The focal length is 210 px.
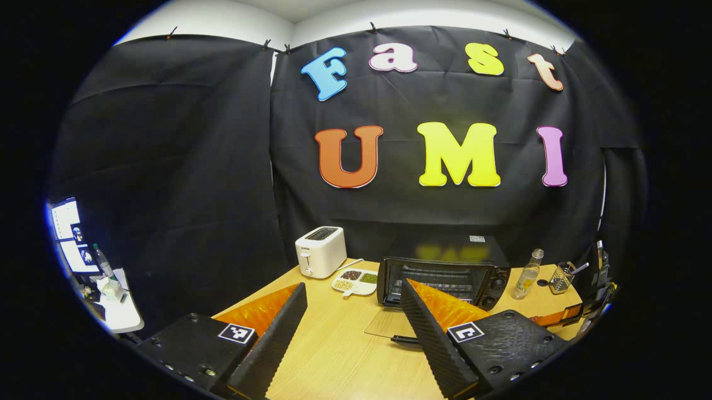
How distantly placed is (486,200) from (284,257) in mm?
952

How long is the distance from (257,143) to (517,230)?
1.20 meters

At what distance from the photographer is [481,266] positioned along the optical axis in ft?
1.17

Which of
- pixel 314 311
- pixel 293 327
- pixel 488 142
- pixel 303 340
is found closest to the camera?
pixel 293 327

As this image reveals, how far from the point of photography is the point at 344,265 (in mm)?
747

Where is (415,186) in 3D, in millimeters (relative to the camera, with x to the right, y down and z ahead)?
(229, -60, 756)

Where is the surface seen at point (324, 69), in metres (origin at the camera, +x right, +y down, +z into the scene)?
(-0.161, -0.743, 0.807)

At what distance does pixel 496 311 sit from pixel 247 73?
1439 millimetres

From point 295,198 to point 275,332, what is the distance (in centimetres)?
86.5

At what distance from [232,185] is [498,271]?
94.7 centimetres

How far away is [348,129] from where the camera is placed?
32.33 inches

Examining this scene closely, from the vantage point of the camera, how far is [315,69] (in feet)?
2.68

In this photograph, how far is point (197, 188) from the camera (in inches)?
23.98

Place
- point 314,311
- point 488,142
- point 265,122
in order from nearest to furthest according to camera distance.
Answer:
point 314,311 < point 488,142 < point 265,122

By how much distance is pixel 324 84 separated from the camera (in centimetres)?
82.3

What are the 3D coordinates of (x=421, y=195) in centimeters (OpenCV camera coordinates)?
(25.4, -2.0, 74.7)

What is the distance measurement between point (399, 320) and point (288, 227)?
2.299 ft

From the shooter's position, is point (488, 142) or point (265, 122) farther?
point (265, 122)

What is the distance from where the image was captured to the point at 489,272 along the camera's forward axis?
348 mm

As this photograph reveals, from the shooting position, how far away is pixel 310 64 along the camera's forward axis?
2.686 ft

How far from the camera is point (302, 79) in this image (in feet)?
2.80

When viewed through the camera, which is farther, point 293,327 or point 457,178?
point 457,178

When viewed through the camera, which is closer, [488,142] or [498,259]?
[498,259]
